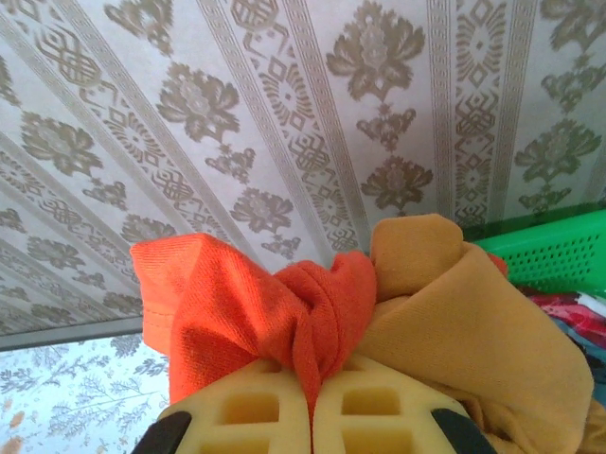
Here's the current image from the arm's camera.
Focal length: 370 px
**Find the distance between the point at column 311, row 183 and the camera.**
About 14.2 in

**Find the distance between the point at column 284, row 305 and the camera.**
About 3.1 in

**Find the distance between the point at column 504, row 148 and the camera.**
About 12.8 in

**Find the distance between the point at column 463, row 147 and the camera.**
About 12.7 in

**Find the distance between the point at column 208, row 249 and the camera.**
About 3.4 in

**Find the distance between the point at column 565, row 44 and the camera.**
About 10.0 in

